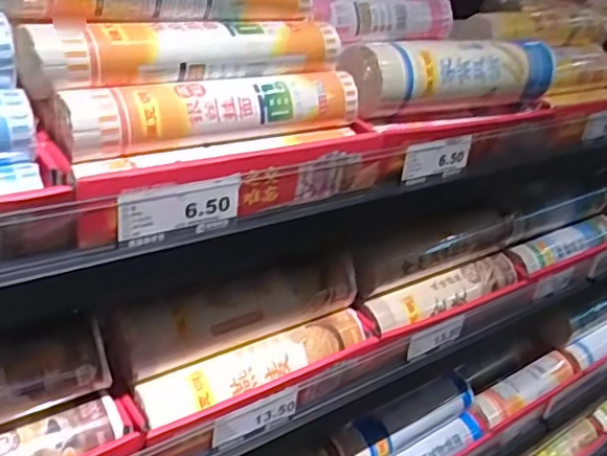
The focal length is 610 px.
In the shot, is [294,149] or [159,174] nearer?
[159,174]

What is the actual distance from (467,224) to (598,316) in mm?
496

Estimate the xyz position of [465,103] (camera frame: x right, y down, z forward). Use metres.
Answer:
(0.158, -0.122, 0.593)

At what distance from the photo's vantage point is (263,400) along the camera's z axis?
0.56 metres

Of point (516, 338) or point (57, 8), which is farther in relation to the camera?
point (516, 338)

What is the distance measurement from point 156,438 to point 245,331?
0.391 feet

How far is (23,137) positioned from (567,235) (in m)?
0.72

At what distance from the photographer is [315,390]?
60.2cm

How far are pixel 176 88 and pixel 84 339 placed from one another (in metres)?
0.21

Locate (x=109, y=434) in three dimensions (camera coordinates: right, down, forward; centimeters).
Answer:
(-15.3, 16.3, 48.0)

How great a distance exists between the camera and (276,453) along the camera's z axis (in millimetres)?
712

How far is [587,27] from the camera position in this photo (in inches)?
32.94

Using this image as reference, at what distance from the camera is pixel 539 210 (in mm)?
806

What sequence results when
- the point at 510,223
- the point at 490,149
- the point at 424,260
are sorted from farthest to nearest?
the point at 510,223, the point at 424,260, the point at 490,149

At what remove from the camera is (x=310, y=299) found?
0.61 metres

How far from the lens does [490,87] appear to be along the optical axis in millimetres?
588

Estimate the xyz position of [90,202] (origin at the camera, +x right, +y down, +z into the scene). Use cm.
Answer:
(-13.2, -1.6, 37.8)

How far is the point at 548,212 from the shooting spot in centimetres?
82.3

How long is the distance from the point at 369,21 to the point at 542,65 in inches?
7.30

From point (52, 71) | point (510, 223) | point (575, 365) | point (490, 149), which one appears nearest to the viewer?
point (52, 71)

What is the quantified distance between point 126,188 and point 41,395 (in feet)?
0.61

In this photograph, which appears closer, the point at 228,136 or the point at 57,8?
the point at 57,8

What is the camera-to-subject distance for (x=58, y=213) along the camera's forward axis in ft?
1.21
